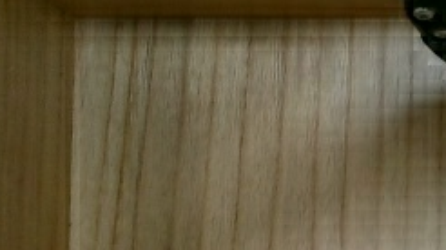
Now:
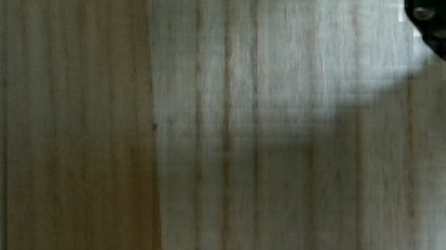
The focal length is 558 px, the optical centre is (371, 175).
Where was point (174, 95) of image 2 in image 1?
[84, 205]
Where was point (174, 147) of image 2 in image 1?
[80, 239]
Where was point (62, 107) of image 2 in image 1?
[4, 245]
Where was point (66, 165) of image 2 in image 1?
out of view
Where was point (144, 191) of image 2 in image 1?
out of view
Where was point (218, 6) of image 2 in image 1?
[118, 148]
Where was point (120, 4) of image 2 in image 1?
[49, 156]
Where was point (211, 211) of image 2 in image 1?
out of view
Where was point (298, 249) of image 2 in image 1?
out of view
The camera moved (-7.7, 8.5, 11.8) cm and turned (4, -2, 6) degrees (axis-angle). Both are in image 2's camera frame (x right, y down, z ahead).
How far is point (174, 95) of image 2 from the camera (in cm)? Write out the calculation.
In image 1: (84, 205)
Lens distortion: small
With the camera's turn undone = (84, 205) rotated by (-4, 2, -6) degrees = (113, 272)
Shift in y = 272 − 95 = 177 px
Pixels from centre = 272 − 175 = 97 px
Depth = (focal length × move down − pixels from centre × move ahead) ÷ shift = (558 × 8.5 − 97 × 11.8) ÷ 177 = (4743 − 1144.6) ÷ 177 = 3598.4 ÷ 177 = 20.3 cm
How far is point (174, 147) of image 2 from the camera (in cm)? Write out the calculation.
In image 1: (80, 239)
Lens distortion: small
With the camera's turn undone = (80, 239) rotated by (-4, 2, -6) degrees = (111, 306)
Shift in y = 306 − 147 = 159 px
Pixels from centre = 306 − 175 = 131 px
Depth = (focal length × move down − pixels from centre × move ahead) ÷ shift = (558 × 8.5 − 131 × 11.8) ÷ 159 = (4743 − 1545.8) ÷ 159 = 3197.2 ÷ 159 = 20.1 cm
